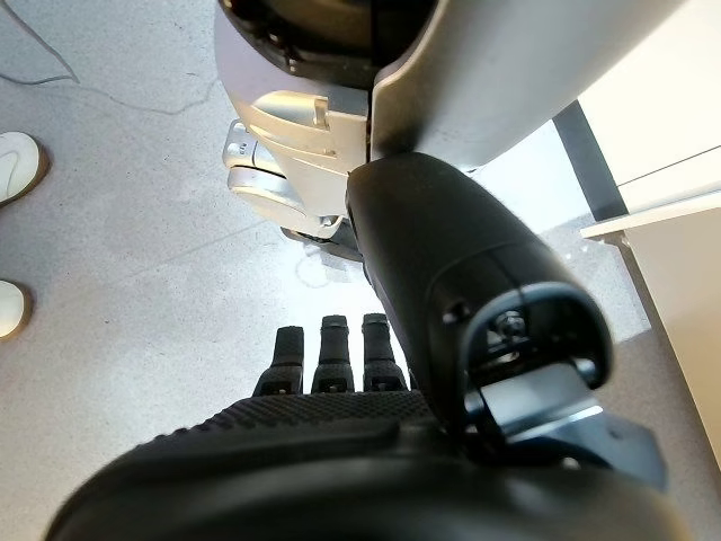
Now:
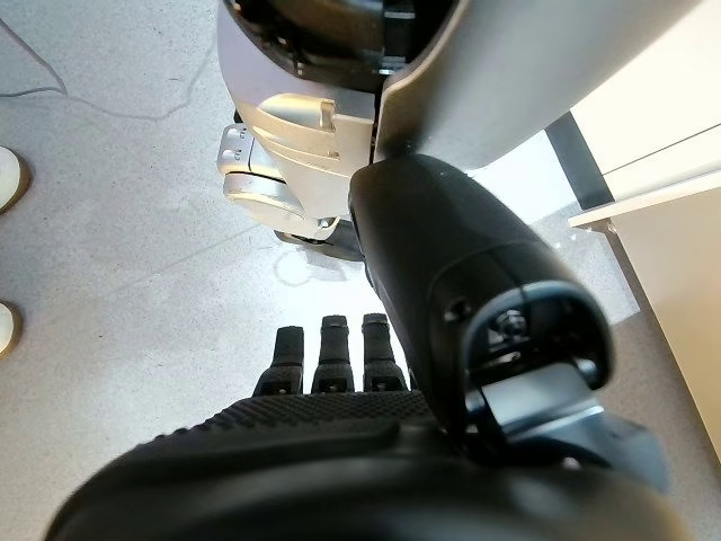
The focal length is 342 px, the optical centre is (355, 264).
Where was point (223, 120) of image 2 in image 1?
[233, 115]
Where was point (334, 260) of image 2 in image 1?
[338, 260]
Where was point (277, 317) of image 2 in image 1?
[280, 313]
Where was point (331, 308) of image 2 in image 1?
[333, 308]
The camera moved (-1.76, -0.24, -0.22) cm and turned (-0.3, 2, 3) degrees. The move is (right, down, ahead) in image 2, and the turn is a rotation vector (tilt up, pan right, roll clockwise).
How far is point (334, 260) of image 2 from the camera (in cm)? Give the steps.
Same point in image 1: (338, 260)
Lens distortion: small
Corrected for the turn = (338, 260) rotated by (0.3, -2, -3) degrees = (326, 259)
Shift in x = 326 − 334 = -8 px, too small to triangulate
Depth ≈ 79.9 cm
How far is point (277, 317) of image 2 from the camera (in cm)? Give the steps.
Same point in image 1: (280, 313)
Lens distortion: small
Corrected for the turn = (280, 313) rotated by (0.3, -2, -3) degrees = (270, 316)
Shift in x = 270 − 277 = -7 px, too small to triangulate
Depth ≈ 77.0 cm
